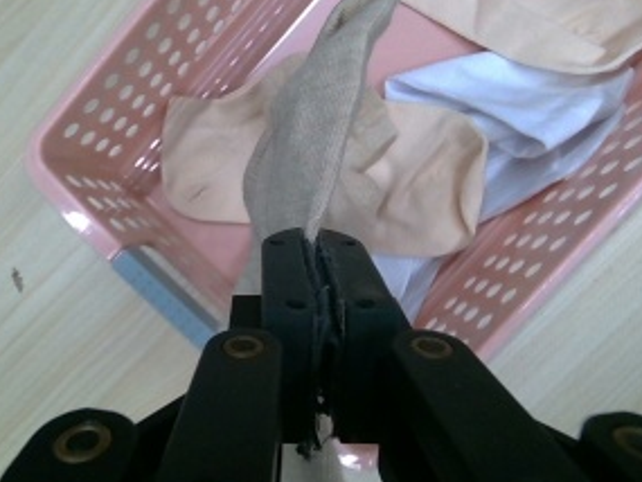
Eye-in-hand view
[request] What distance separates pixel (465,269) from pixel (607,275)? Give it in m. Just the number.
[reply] 0.081
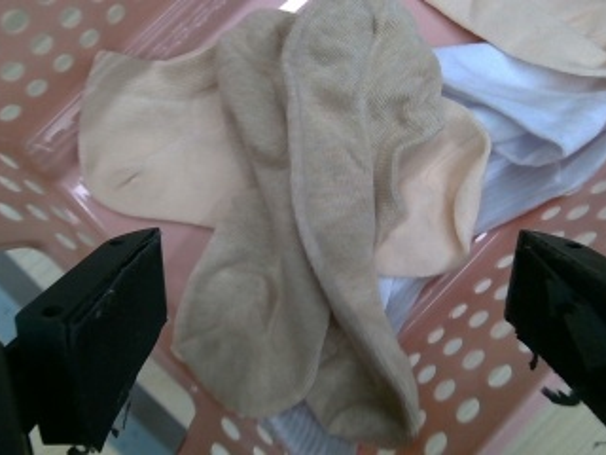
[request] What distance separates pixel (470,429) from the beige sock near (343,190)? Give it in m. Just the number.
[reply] 0.088
